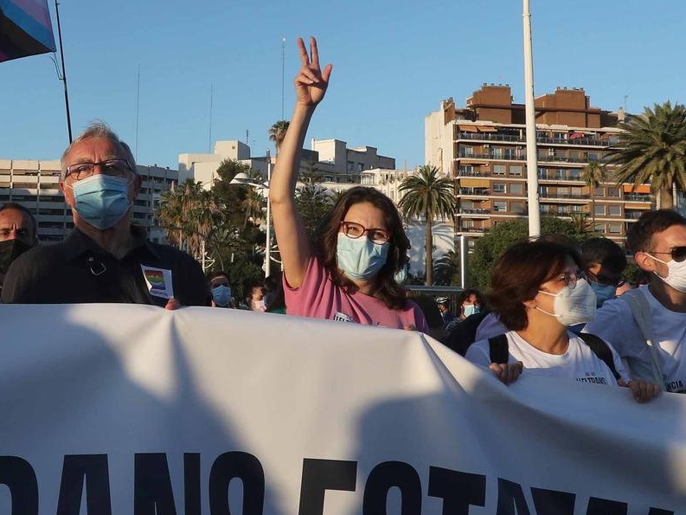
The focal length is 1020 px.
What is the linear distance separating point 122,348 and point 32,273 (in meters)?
0.80

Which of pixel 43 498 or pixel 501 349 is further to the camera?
pixel 501 349

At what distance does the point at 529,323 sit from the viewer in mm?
3673

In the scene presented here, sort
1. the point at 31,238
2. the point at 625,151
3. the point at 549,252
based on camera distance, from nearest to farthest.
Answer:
the point at 549,252 < the point at 31,238 < the point at 625,151

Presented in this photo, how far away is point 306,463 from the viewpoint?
2724 mm

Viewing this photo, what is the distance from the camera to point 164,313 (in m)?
2.76

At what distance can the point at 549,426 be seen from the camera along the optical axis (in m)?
2.97

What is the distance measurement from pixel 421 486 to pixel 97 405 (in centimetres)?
89

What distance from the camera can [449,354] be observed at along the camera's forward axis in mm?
2912

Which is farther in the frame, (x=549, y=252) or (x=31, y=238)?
(x=31, y=238)

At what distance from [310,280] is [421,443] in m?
1.03

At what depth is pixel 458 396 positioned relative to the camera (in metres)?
2.88

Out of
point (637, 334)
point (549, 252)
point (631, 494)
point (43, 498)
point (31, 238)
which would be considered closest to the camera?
point (43, 498)

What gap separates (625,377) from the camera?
3.96 meters

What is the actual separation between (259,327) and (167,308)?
257 millimetres

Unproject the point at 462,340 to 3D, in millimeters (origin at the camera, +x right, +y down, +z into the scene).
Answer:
(600, 430, 5456)

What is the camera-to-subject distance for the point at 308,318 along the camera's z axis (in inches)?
113

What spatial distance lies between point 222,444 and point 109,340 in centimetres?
41

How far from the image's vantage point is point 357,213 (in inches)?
147

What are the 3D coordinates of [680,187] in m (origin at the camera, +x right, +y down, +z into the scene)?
(18.16, -3.86, 59.17)

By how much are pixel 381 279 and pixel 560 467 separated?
3.41 ft

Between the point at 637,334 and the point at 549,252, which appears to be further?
the point at 637,334

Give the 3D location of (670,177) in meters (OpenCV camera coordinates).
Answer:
(17.12, -4.30, 57.34)
